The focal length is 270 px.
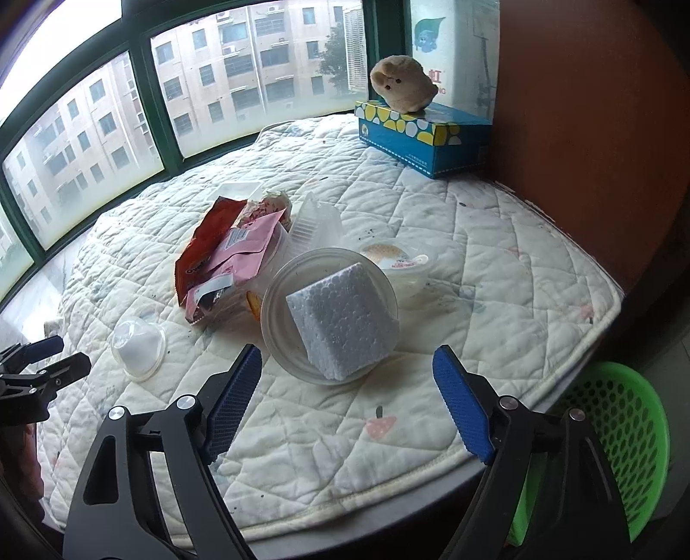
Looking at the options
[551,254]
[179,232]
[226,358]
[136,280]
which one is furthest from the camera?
[179,232]

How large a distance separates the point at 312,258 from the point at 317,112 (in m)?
0.66

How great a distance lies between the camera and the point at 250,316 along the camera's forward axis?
9.11 inches

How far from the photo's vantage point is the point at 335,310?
0.16 metres

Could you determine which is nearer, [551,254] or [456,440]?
[456,440]

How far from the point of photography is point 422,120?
1.027 ft

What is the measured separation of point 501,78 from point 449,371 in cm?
39.6

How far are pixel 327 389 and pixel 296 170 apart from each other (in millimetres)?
377

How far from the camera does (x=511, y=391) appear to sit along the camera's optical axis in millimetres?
158

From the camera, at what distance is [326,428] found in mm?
161

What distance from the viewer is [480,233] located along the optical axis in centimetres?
27.8

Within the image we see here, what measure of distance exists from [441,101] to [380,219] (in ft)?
2.53

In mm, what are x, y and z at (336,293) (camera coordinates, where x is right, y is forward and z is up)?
(-7, 163, -9)

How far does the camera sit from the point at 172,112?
1.506 feet

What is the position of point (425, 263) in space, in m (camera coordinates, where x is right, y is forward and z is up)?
(0.066, 0.218, 0.013)

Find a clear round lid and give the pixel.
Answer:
(280,302)

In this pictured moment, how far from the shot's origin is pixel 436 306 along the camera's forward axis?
0.720 ft

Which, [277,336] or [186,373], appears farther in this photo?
[186,373]
